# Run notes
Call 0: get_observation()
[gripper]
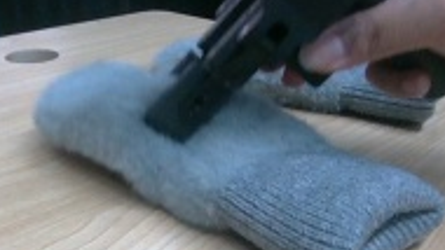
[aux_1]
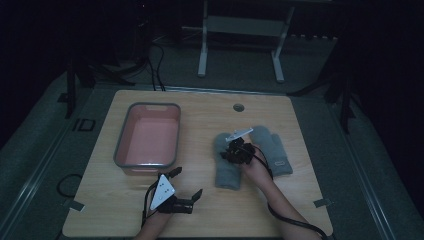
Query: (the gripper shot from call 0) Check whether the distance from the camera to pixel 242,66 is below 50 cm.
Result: Yes
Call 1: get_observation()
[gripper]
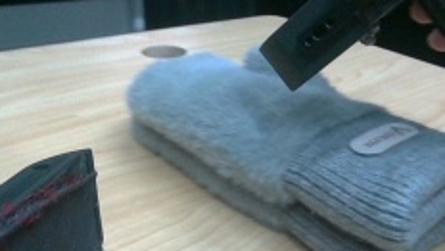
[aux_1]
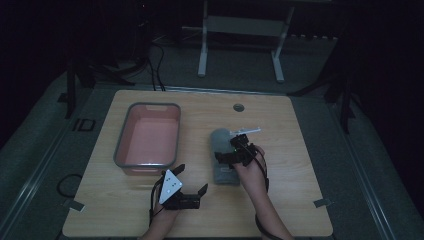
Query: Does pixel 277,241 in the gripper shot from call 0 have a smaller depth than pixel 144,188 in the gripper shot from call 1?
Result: Yes
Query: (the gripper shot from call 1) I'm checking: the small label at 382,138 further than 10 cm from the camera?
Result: Yes
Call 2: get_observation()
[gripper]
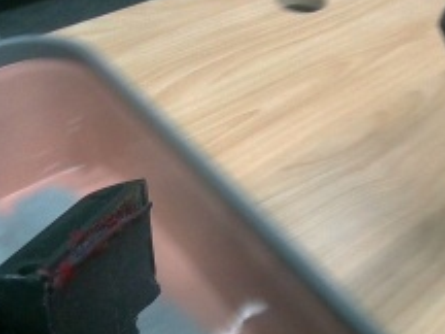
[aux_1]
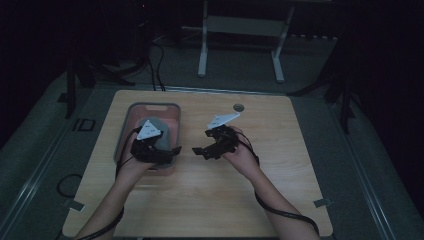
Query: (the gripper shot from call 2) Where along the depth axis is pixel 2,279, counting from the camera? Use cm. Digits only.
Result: 6.6
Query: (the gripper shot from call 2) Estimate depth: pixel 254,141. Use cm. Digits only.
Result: 31.6
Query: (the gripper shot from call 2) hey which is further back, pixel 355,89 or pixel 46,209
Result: pixel 355,89
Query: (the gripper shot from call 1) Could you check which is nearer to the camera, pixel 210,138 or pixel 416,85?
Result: pixel 210,138
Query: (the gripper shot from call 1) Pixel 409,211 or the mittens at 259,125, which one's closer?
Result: pixel 409,211
